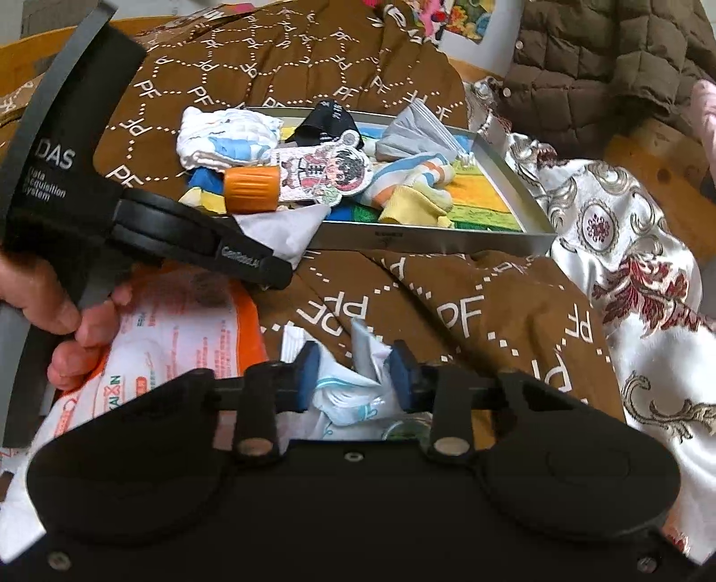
Q: From the camera's point of view, is pixel (297, 49) or pixel (385, 178) farther away?
Options: pixel (385, 178) | pixel (297, 49)
A: pixel (297, 49)
Q: From the camera's viewpoint, is pixel (351, 245) closer in than pixel (434, 87)?
Options: No | Yes
A: Yes
Q: Can you tell how far pixel (169, 132) is from the camera?
Options: 21.3 centimetres | 31.4 centimetres
A: 31.4 centimetres
Q: Where along the depth axis is pixel (600, 478), counting from the camera?
Options: 2.0 centimetres | 4.2 centimetres
A: 4.2 centimetres
Q: What distance separates pixel (361, 74) from the camera?
Options: 44.6 centimetres | 30.5 centimetres
A: 44.6 centimetres
Q: What distance separates pixel (434, 87) from pixel (169, 132)?
Options: 17.5 centimetres | 26.9 centimetres | 41.4 centimetres
A: 41.4 centimetres
